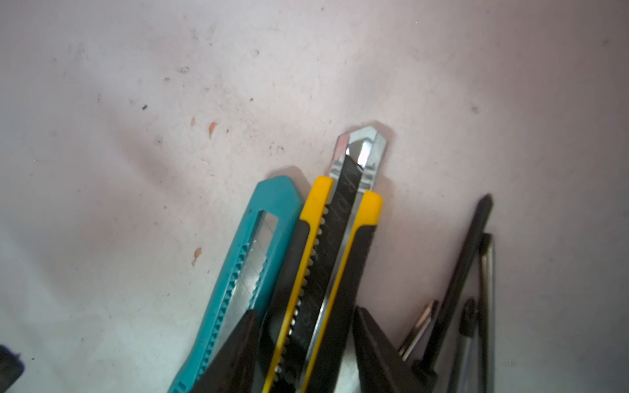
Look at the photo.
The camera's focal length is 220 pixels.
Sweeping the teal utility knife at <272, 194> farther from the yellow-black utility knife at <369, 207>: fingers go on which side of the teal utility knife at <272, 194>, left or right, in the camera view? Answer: Right
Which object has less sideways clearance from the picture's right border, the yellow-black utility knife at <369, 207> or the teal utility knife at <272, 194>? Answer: The yellow-black utility knife
